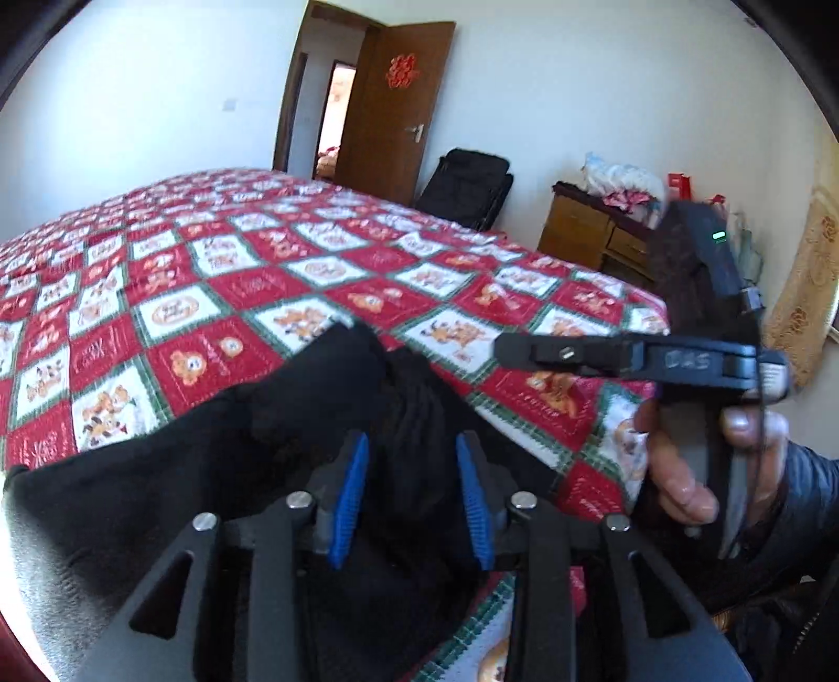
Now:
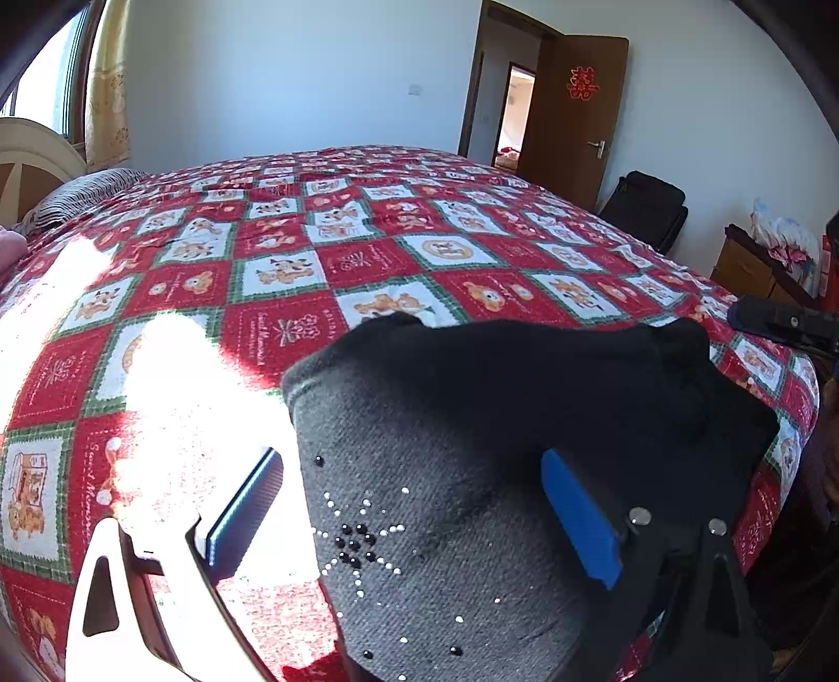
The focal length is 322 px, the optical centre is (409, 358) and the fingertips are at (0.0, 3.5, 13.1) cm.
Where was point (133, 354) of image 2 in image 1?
out of view
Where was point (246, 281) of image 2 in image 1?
[19, 401]
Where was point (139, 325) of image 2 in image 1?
out of view
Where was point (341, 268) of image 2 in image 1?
[82, 365]
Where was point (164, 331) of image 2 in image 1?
out of view
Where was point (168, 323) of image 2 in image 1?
out of view
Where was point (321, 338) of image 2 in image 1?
[57, 457]
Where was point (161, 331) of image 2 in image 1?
out of view
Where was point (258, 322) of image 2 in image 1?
[24, 449]
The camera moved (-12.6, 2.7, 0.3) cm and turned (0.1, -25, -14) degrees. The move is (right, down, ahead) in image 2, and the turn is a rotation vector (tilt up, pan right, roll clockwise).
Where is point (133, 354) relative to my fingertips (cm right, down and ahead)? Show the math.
In image 1: out of view, so can't triangulate
Depth: about 15.0 cm
Right of the camera: about -17.8 cm
Down from the camera: about -0.2 cm
From the fingertips = (right, down, depth) - fingertips = (-17.8, -0.2, 15.0) - (0.0, 3.5, 13.1) = (-17.8, -3.7, 1.9) cm
Between the fingers? no
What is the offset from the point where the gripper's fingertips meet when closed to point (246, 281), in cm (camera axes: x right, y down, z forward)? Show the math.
In image 1: (19, 401)
Lens distortion: too large to triangulate
Depth: about 24.1 cm
Right of the camera: about -13.8 cm
Down from the camera: about -6.4 cm
From the fingertips = (right, down, depth) - fingertips = (-13.8, -6.4, 24.1) - (0.0, 3.5, 13.1) = (-13.8, -9.9, 11.0) cm
Between the fingers? no
